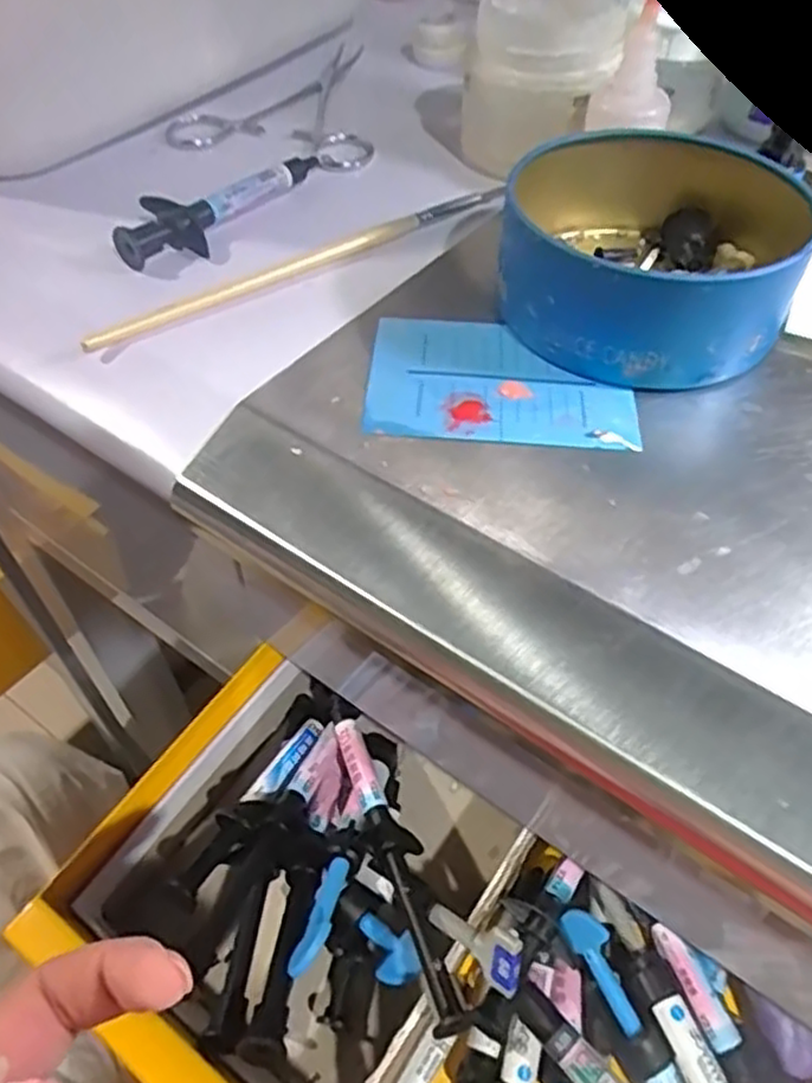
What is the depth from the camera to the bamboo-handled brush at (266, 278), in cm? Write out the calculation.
Edge pixels: (82, 348), (504, 188)
Actual size across the line of sight: about 16.6 cm
Apparent size = sqrt((504 - 82)^2 + (348 - 188)^2) = 451 px
Focal length: about 750 px
Distance from the camera = focal length * actual size / apparent size = 750 * 16.6 / 451 = 27.6 cm
